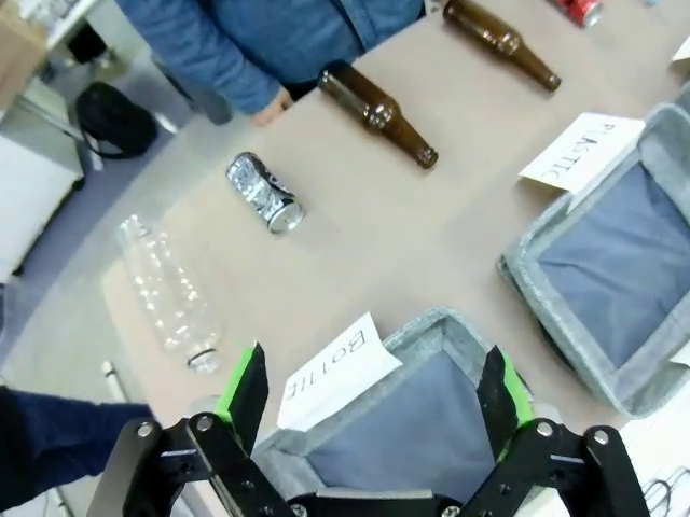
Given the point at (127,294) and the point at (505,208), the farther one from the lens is the point at (127,294).
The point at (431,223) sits 44.8cm from the camera.
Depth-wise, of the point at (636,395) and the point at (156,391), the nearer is the point at (636,395).
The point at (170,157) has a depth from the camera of 184.4cm.
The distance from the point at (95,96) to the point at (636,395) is 224.6cm.
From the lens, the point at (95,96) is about 157.2cm away.
